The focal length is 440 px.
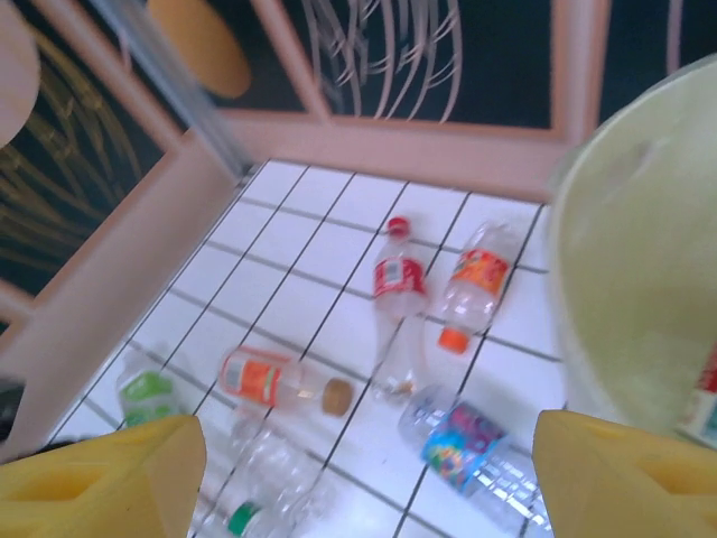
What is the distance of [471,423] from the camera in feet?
1.264

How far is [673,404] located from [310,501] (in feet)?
1.165

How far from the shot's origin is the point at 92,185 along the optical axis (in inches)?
26.41

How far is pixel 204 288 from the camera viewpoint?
2.278 feet

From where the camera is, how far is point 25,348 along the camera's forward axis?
64.3 centimetres

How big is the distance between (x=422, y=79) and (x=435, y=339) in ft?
0.989

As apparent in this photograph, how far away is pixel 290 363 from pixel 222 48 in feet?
1.511

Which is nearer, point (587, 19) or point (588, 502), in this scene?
point (588, 502)

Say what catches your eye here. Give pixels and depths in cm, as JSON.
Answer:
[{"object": "green-labelled bottle", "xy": [146, 393], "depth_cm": 54.2}]

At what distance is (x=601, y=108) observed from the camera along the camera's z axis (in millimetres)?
435

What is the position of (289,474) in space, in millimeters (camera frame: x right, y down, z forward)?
(-75, 220, 483)

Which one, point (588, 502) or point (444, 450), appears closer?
point (588, 502)

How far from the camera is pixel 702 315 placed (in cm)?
36.1

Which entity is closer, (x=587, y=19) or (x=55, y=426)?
(x=587, y=19)

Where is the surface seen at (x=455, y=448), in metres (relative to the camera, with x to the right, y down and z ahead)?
(0.083, 0.149, 0.376)

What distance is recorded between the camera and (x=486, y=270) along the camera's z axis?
0.482 meters

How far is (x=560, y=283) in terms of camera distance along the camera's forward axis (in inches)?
7.18

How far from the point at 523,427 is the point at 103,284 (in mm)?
656
